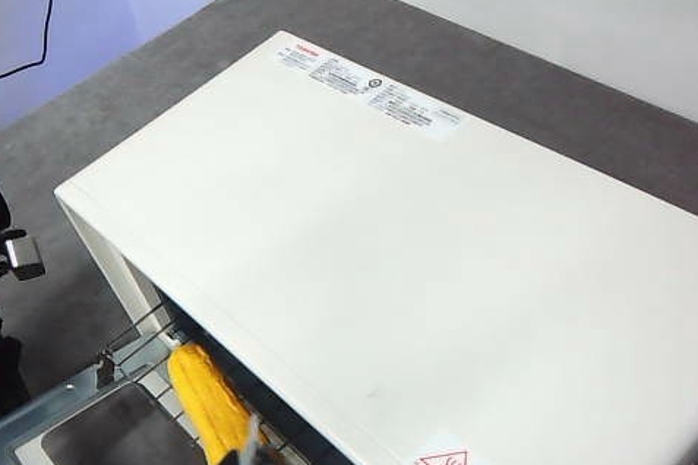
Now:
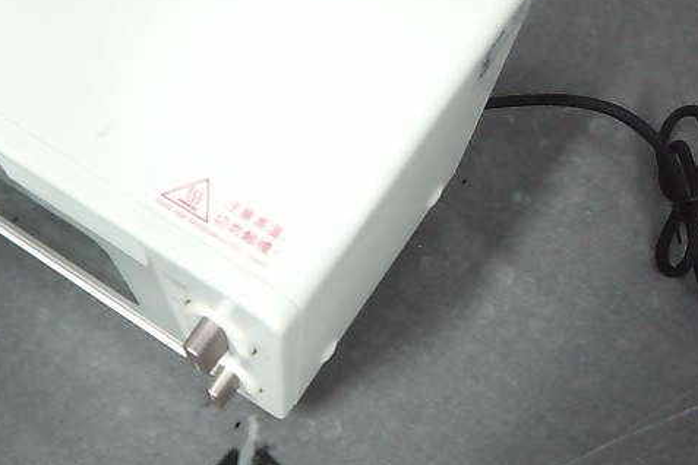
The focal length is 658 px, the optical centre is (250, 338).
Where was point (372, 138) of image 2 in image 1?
[637, 439]
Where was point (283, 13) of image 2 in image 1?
[550, 311]
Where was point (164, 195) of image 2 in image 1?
[423, 460]
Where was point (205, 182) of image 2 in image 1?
[463, 453]
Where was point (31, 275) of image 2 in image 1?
out of view
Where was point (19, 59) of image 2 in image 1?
[312, 322]
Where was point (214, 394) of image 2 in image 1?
out of view
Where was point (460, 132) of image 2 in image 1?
out of view
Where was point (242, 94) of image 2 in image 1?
[505, 378]
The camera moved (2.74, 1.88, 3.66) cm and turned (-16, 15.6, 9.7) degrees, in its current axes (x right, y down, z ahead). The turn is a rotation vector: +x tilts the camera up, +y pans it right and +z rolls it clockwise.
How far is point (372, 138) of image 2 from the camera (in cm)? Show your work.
In image 1: (637, 439)
Lens distortion: small
Corrected for the turn = (637, 439) rotated by (16, -15.6, -9.7) degrees = (422, 207)
Disparity in y = 207 - 138 = 69 px
Pixels from centre = 207 - 338 = -131 px
Depth = (focal length · move down - pixels from centre · move ahead) / disparity = (658 · 1.88 - (-131) · 3.66) / 69 = (1237.04 - (-479.46)) / 69 = 1716.5 / 69 = 24.9 cm
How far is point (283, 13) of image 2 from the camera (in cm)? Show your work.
In image 1: (550, 311)
Lens distortion: small
Corrected for the turn = (550, 311) rotated by (16, -15.6, -9.7) degrees = (340, 94)
Disparity in y = 94 - 13 = 81 px
Pixels from centre = 94 - 338 = -244 px
Depth = (focal length · move down - pixels from centre · move ahead) / disparity = (658 · 1.88 - (-244) · 3.66) / 81 = (1237.04 - (-893.04)) / 81 = 2130.08 / 81 = 26.3 cm
